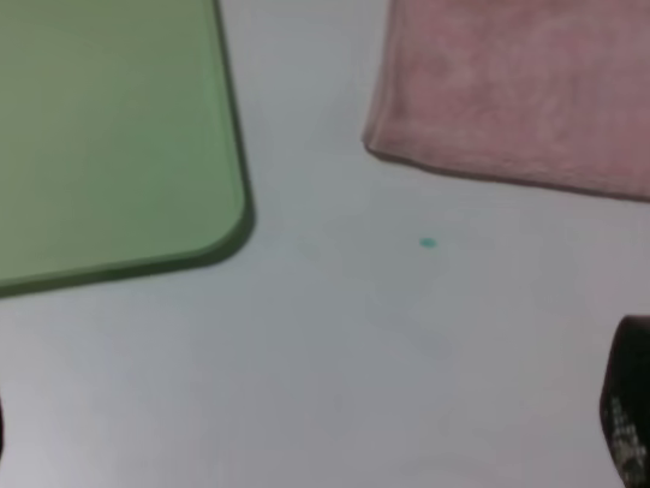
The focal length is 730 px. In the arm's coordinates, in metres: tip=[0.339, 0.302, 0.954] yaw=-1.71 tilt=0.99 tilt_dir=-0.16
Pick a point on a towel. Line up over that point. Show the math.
Towel: at (514, 76)
Where the gripper would land: below the picture
Gap right in the picture: about 0.158 m
Gap up in the picture: about 0.273 m
Picture right, in the arm's axes = (cos(yaw), sin(yaw)) = (cos(-1.71), sin(-1.71)) = (-0.139, -0.990)
Picture up, in the arm's axes = (-sin(yaw), cos(yaw)) = (0.990, -0.139)
Move = gap right * picture right + gap up * picture up = 0.158 * (-0.139, -0.990) + 0.273 * (0.990, -0.139) = (0.248, -0.194) m
Target = tip + move = (0.339, 0.302) + (0.248, -0.194) = (0.587, 0.108) m
Length of the move = sqrt(0.248^2 + (-0.194)^2) = 0.315 m
Lined up already (within 0.02 m)? 0.315 >= 0.02, so no
